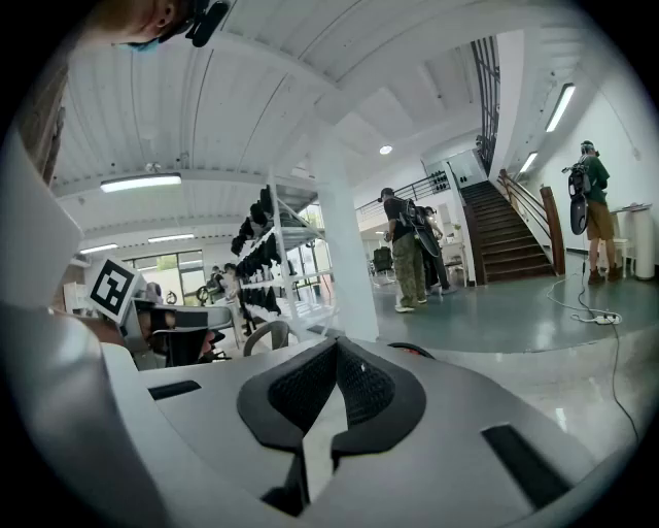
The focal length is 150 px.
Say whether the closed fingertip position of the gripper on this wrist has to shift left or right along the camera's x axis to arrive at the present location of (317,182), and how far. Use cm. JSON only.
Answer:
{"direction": "left", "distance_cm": 16.4}

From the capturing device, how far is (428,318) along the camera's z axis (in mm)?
1520

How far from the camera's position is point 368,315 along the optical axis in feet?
4.47

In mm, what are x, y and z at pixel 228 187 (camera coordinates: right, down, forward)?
(-2017, -1412, 2414)

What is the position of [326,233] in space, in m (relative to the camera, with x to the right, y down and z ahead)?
(-0.078, -0.260, 1.380)

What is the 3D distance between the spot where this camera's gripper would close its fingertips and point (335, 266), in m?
1.25

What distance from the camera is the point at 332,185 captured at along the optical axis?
127.8cm

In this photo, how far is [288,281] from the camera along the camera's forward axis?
112.3 cm

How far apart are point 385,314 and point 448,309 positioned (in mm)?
796

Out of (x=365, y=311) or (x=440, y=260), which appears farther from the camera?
(x=440, y=260)

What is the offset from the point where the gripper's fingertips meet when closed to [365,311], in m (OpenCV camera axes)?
(0.270, 0.389, 1.236)

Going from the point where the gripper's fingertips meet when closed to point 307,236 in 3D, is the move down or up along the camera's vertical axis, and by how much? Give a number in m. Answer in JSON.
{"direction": "up", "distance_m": 0.333}

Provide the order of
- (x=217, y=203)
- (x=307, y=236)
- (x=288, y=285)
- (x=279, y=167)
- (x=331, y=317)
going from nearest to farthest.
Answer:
(x=288, y=285), (x=331, y=317), (x=307, y=236), (x=279, y=167), (x=217, y=203)

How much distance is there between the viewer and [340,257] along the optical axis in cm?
130.9

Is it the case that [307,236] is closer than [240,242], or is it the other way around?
[307,236]

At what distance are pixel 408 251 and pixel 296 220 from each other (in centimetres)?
138.3

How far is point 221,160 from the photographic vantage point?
5.706 feet

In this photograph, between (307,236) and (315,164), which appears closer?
(315,164)

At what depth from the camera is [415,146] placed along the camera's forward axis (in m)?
5.45

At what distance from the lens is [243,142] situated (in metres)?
1.58

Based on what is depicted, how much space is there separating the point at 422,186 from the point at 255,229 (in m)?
7.10

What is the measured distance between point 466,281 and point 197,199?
17.103 feet

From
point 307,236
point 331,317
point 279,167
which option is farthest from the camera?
point 279,167

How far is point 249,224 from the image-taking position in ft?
5.21

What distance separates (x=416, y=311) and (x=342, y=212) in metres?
1.52

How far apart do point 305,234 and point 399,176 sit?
709.0cm

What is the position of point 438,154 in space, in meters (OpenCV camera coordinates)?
(4.536, -4.796, 5.328)
